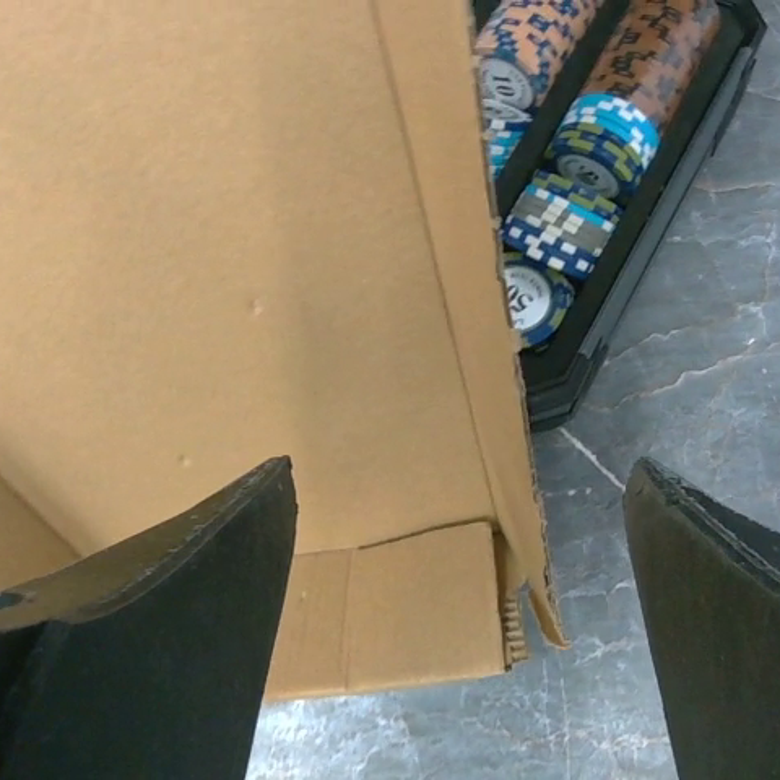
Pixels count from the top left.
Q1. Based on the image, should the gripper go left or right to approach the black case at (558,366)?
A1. Right.

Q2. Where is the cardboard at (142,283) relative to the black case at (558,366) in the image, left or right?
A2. Left.

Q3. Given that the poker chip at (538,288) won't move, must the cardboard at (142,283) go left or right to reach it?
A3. Right.

